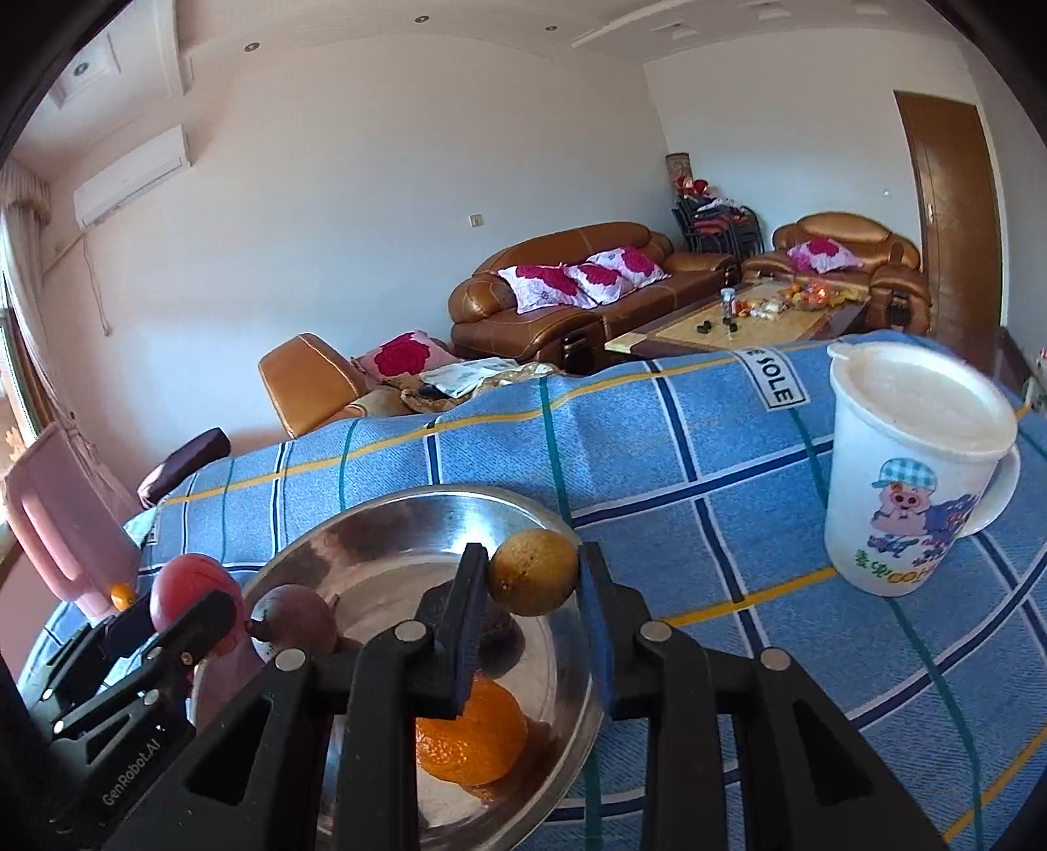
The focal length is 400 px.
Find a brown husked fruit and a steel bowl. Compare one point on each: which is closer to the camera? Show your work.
Brown husked fruit: at (532, 574), depth ≈ 10.6 cm
Steel bowl: at (390, 548), depth ≈ 24.7 cm
Depths: 10.6 < 24.7
Closer: brown husked fruit
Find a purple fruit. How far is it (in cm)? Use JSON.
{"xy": [292, 616], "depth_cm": 17.3}
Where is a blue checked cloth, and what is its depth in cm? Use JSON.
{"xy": [695, 483], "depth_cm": 22.1}
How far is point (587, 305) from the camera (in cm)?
220.4
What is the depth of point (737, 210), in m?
2.86
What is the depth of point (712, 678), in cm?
6.6
